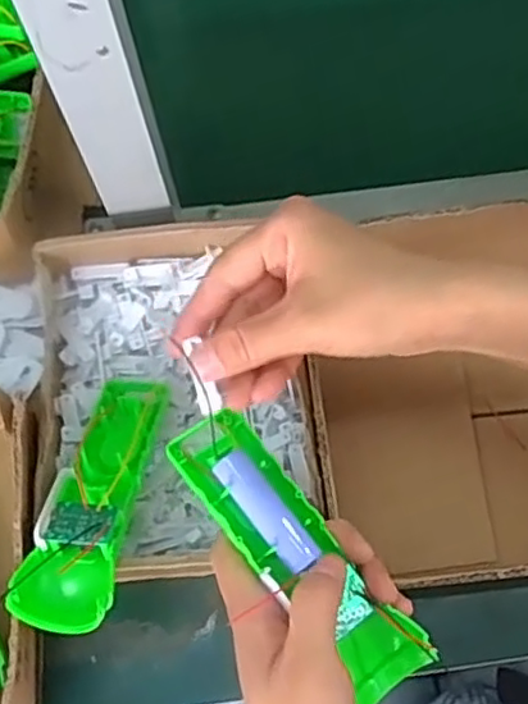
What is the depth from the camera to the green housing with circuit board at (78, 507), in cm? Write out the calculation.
Edge pixels: (156, 382), (45, 633)
Physical size parallel to the image plane ~ 15.7 cm
Apparent size = sqrt((156 - 45)**2 + (633 - 382)**2) = 274 px
Focal length ~ 750 px
Distance = focal length * physical size / apparent size = 750 * 15.7 / 274 = 43.0 cm
